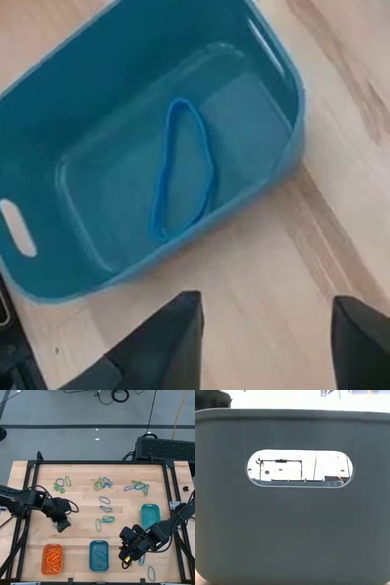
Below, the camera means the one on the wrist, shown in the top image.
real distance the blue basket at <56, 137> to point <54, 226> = 5cm
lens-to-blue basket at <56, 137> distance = 28cm
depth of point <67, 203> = 29cm
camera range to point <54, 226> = 28cm
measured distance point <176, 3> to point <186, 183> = 9cm
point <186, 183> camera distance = 27cm
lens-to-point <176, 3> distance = 24cm
